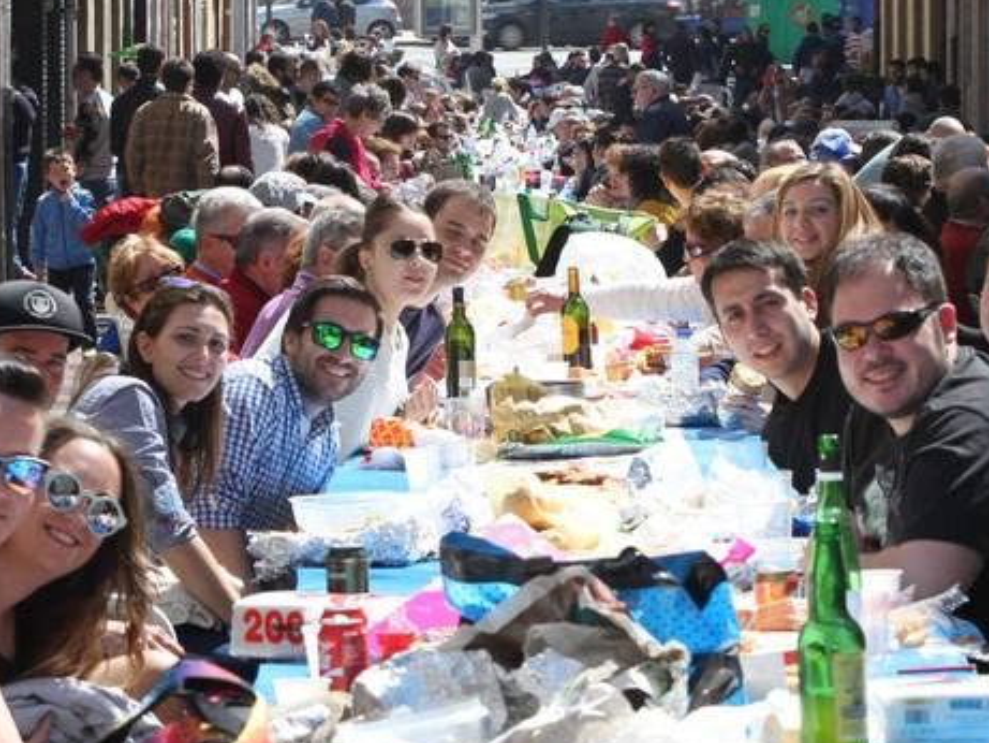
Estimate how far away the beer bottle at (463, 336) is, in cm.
1235.9
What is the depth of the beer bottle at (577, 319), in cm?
1346.5
